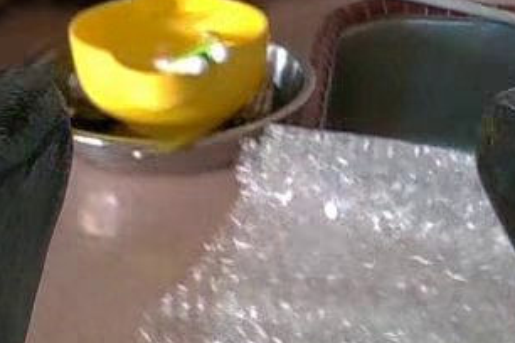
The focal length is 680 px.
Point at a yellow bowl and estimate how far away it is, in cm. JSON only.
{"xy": [162, 22], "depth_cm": 42.9}
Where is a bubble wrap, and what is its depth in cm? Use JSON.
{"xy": [361, 330], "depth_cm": 22.1}
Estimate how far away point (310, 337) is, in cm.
21.9
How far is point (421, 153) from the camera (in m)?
0.278
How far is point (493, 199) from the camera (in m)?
0.103
